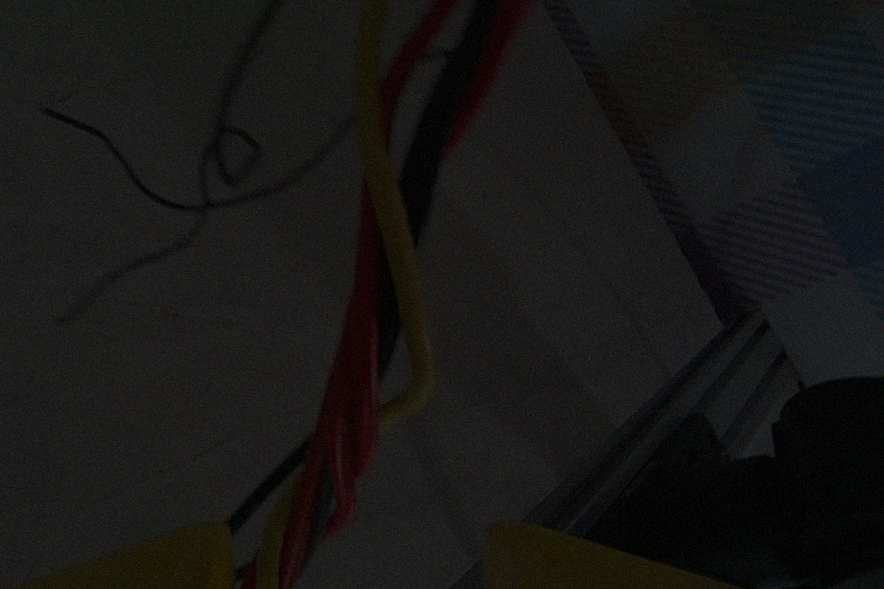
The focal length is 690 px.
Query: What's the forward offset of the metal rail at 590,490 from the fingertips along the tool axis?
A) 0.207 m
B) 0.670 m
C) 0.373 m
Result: A
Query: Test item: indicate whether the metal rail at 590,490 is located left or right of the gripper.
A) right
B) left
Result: A
